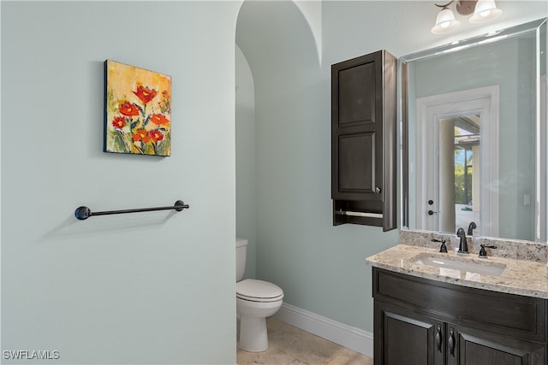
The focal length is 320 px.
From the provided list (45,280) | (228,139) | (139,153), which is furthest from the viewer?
(228,139)

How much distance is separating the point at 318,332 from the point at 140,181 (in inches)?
74.4

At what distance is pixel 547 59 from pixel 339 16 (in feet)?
4.45

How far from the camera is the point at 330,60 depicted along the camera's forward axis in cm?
249

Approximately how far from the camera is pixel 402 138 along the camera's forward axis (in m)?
2.14

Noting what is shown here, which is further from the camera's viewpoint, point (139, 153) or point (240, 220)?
point (240, 220)

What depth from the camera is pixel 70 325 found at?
4.38ft

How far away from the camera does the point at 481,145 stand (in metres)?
1.86

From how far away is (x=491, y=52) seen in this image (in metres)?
1.82

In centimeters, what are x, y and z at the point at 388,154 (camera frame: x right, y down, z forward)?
(73, -18, 205)

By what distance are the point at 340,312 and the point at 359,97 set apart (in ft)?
5.28

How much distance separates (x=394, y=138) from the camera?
214 centimetres

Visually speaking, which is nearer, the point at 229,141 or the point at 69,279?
the point at 69,279

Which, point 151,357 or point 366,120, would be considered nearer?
point 151,357

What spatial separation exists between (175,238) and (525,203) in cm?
187

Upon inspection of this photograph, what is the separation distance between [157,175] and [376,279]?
1.28 m

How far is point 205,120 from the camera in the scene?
1.79 m

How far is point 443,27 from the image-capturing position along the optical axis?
191 centimetres

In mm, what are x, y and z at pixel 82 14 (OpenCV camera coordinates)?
(-800, -705, 1347)

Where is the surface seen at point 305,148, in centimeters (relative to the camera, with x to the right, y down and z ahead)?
(26, -28, 267)

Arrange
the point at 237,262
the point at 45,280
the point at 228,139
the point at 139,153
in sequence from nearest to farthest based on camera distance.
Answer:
the point at 45,280
the point at 139,153
the point at 228,139
the point at 237,262

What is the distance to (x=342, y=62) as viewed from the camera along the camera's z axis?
2.17 m

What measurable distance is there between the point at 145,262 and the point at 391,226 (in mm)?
1512
